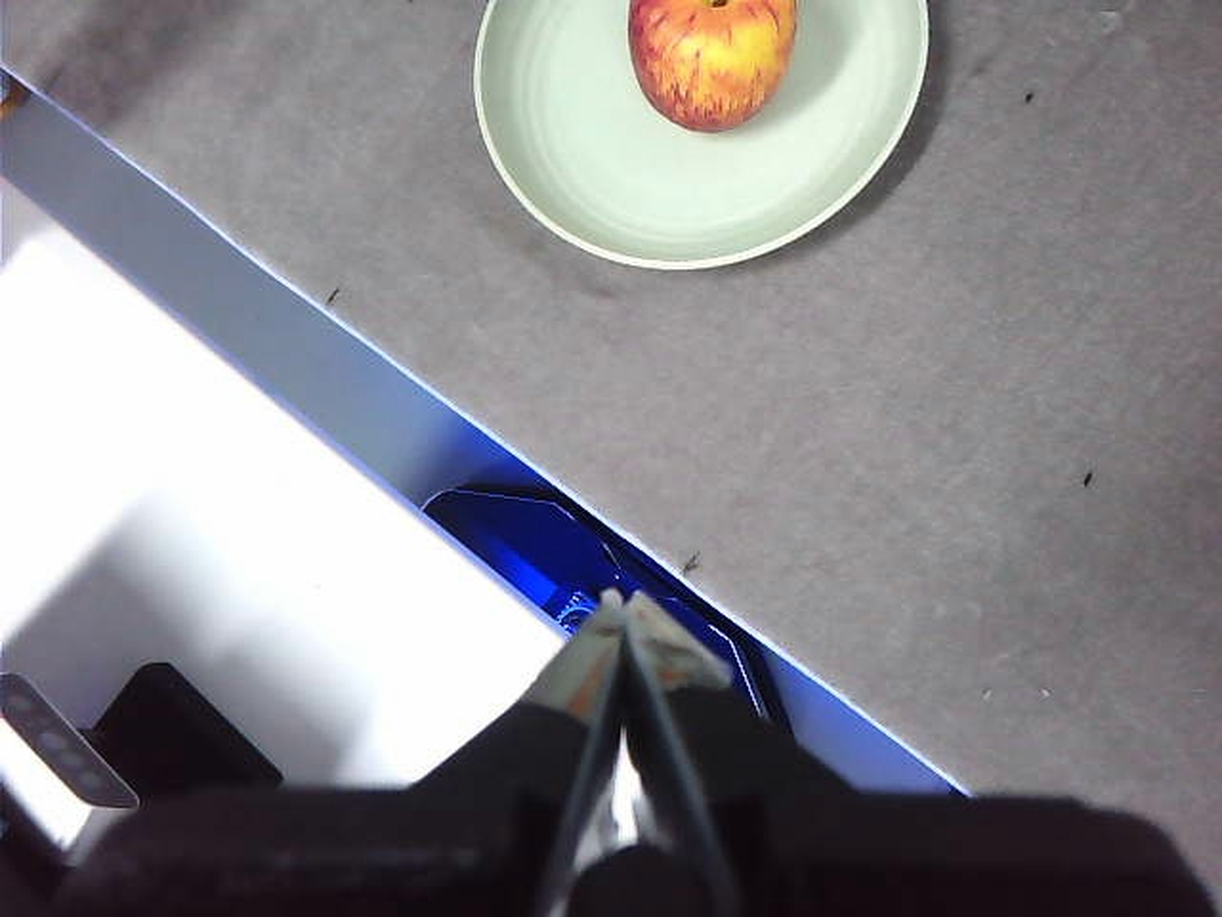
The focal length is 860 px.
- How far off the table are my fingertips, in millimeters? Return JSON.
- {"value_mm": 238}
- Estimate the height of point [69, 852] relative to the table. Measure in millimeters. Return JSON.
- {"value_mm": 116}
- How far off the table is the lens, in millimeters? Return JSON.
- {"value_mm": 372}
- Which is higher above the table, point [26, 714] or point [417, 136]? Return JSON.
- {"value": "point [26, 714]"}
